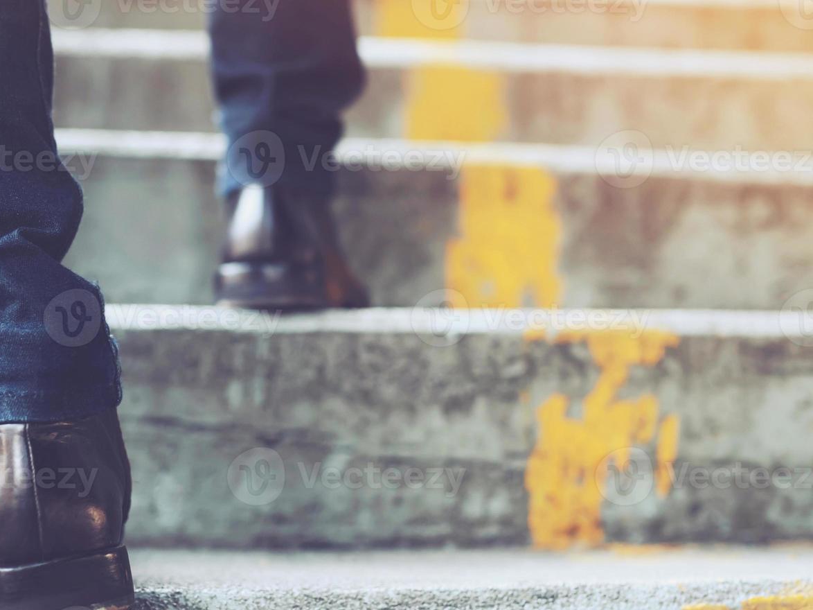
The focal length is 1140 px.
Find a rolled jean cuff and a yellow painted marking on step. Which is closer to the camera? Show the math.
Rolled jean cuff: at (27, 407), depth ≈ 51.9 cm
Yellow painted marking on step: at (593, 437), depth ≈ 70.9 cm
Comparison: 51.9 < 70.9
Answer: rolled jean cuff
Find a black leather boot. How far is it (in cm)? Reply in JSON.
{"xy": [34, 523], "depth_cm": 51.8}
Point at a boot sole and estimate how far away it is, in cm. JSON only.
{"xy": [35, 592], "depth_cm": 51.1}
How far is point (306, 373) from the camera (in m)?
0.709
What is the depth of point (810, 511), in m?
0.709
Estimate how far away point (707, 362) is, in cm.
71.4
